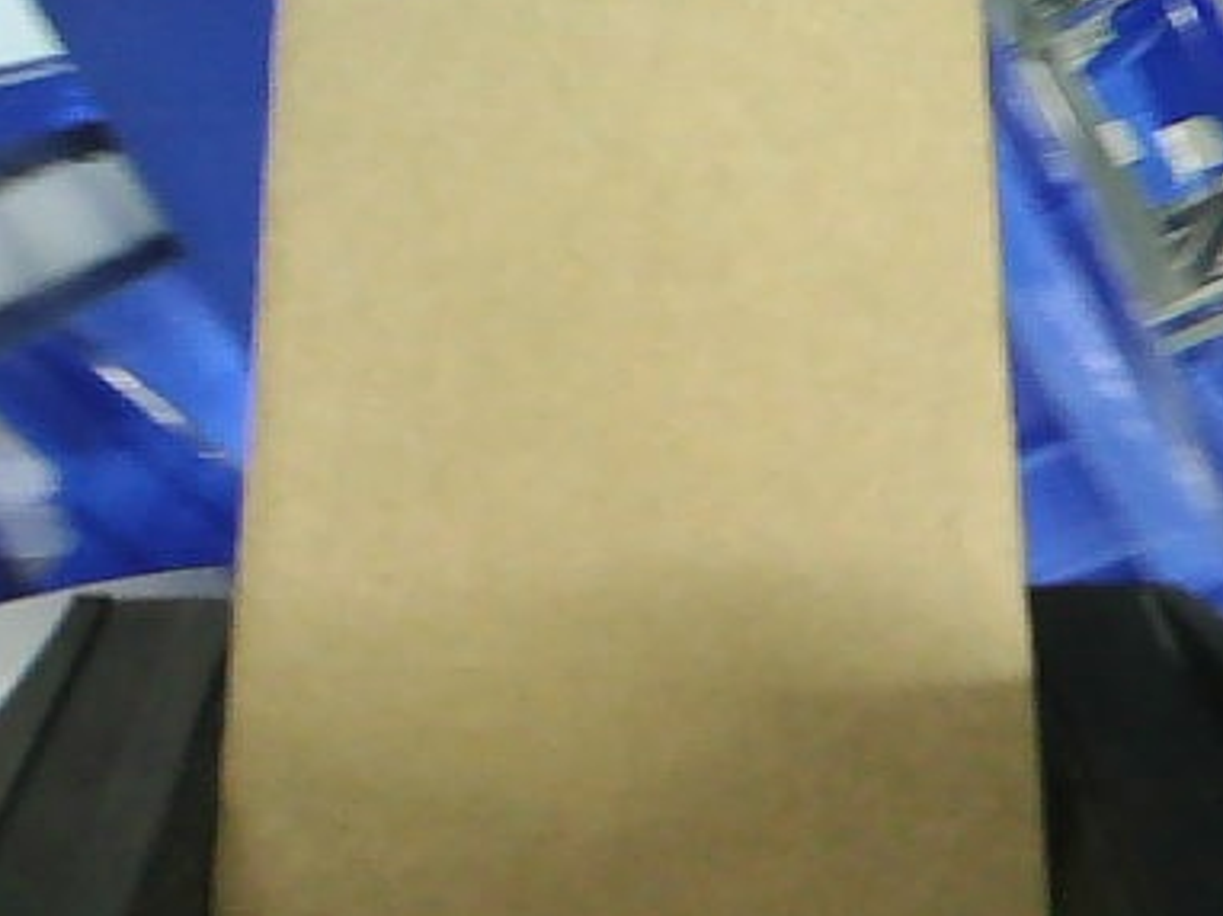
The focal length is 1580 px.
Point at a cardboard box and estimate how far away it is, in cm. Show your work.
Pixel: (629, 286)
Edge pixels: (260, 317), (1003, 317)
Apparent span = 1003 - 260 = 743 px
Physical span ≈ 4.6 cm
Distance from the camera = focal length × physical span / apparent span = 1580 × 4.6 / 743 = 9.8 cm
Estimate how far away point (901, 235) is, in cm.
9.9
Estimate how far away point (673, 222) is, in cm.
9.7
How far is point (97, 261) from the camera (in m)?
0.35
